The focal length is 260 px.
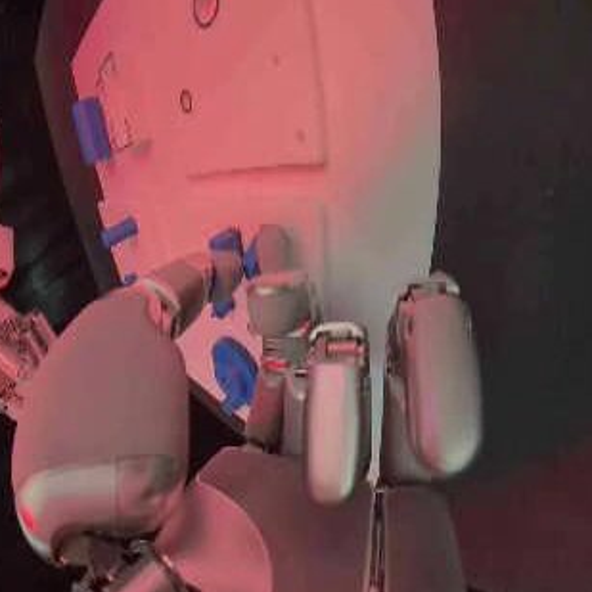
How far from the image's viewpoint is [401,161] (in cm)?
10.4

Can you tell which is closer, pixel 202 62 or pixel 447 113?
pixel 447 113

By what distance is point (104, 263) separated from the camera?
0.414 m

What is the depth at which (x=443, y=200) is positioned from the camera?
0.102 m

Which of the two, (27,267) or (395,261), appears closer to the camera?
(395,261)

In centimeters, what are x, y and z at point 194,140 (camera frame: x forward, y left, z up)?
(14.8, 6.3, 8.2)

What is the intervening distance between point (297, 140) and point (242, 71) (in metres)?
0.043

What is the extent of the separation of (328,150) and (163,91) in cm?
12.6

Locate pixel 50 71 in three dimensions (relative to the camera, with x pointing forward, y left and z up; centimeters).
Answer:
(25.6, 42.1, 34.3)

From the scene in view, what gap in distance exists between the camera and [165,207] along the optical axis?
0.199 m

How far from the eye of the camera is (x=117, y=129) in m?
0.170

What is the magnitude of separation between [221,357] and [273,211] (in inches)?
5.25

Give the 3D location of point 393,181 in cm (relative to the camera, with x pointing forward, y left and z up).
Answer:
(10.9, -4.4, 4.0)

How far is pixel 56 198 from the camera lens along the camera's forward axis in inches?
30.97

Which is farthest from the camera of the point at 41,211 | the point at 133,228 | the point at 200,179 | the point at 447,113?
the point at 41,211

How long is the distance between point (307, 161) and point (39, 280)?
146.2cm

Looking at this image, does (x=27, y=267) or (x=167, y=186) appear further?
(x=27, y=267)

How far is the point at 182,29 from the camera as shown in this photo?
0.115 meters

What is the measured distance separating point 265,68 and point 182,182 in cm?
10.2

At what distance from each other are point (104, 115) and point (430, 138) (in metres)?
0.296

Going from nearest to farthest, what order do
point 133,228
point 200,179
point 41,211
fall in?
1. point 200,179
2. point 133,228
3. point 41,211

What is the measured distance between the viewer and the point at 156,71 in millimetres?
140

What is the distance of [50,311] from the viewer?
955mm
